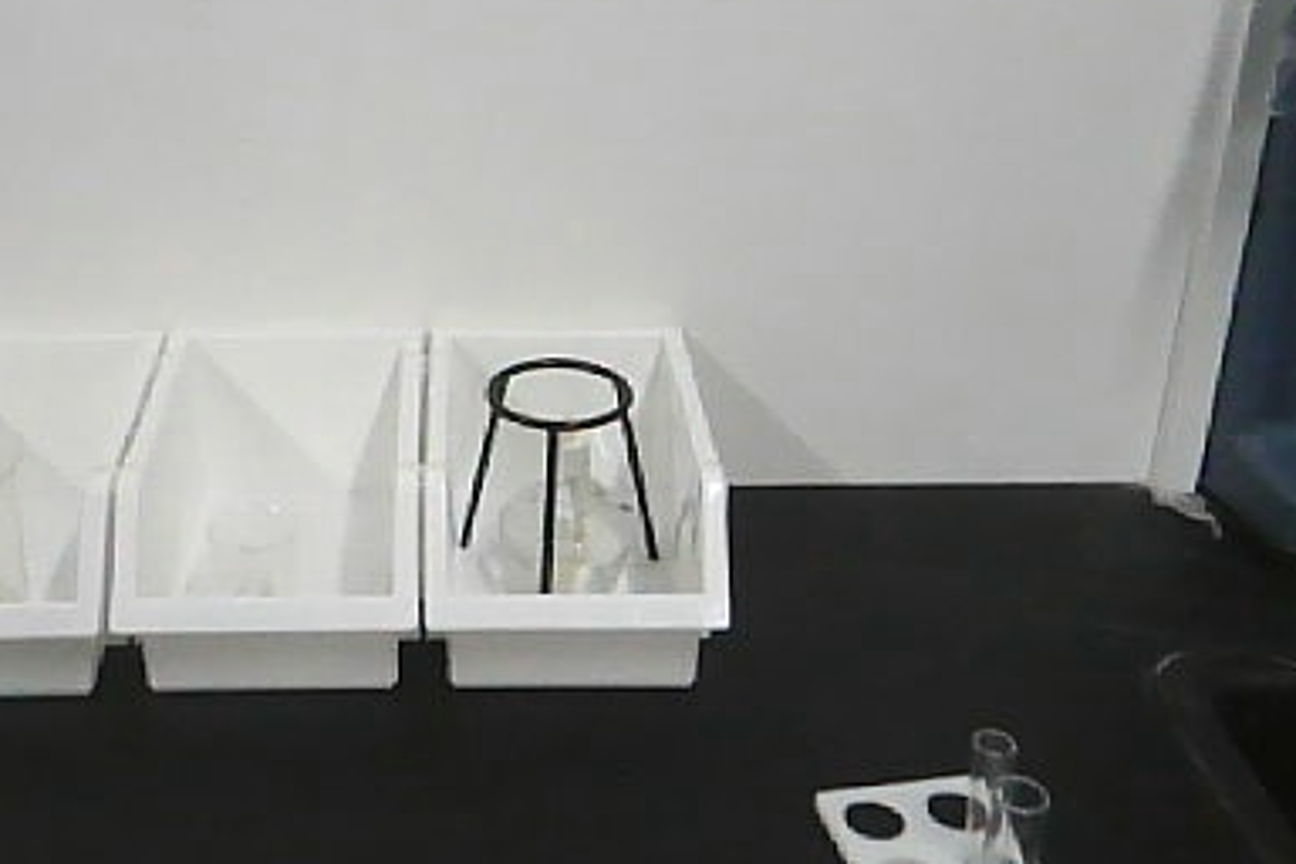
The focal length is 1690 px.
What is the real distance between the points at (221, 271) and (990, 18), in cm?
46.5
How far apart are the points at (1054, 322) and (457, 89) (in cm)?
39.0
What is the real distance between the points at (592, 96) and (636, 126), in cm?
3.1
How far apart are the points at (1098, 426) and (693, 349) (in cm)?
26.5
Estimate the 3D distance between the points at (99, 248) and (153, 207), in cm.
4.1
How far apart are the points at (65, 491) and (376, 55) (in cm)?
32.8
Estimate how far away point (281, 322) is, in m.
1.012
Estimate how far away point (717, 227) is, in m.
0.988
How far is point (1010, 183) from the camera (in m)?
0.985
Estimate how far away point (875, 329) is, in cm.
101.4
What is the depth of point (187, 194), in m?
0.975
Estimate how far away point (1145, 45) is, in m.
0.961
